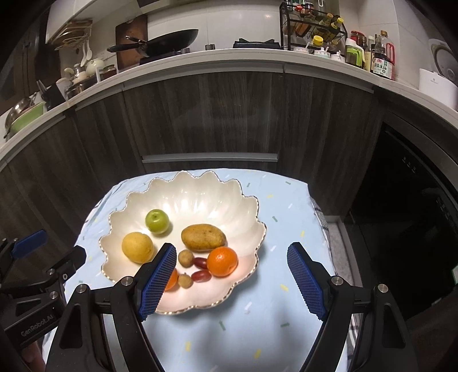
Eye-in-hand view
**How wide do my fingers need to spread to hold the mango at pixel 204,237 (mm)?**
48 millimetres

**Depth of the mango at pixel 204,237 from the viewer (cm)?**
27.9 centimetres

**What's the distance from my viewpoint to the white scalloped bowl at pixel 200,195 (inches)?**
14.2 inches

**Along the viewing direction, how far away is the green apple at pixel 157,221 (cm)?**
30.1 centimetres

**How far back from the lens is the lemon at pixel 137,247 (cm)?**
25.4 centimetres

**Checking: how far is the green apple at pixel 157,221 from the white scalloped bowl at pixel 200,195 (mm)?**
106 millimetres

